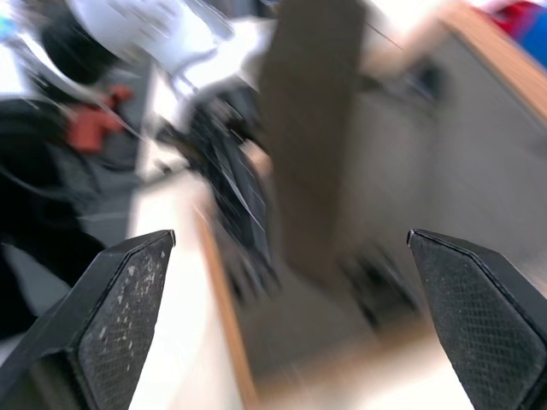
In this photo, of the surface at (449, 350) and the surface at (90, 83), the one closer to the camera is the surface at (449, 350).
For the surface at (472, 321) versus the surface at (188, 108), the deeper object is the surface at (188, 108).
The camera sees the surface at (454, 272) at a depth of 7.8 centimeters.
